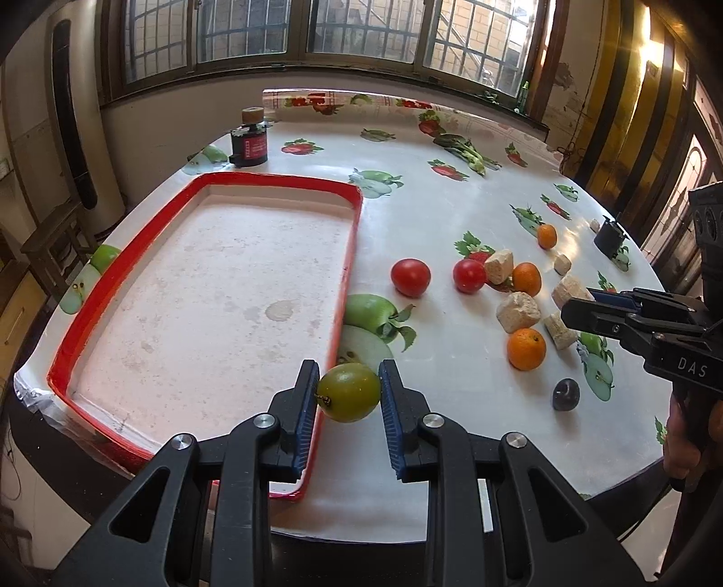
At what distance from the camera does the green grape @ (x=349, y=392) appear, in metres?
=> It's 0.105 m away.
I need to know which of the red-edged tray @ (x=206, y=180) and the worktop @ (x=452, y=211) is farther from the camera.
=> The worktop is more distant.
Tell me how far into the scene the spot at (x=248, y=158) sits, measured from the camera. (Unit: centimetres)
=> The depth is 37.2 cm.
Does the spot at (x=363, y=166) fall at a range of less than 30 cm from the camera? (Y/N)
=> N
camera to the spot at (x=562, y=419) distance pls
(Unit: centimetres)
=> The camera is 16.6 cm from the spot at (x=562, y=419).
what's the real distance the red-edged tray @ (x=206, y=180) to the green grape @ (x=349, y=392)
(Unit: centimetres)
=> About 32.4 cm, straight-line.
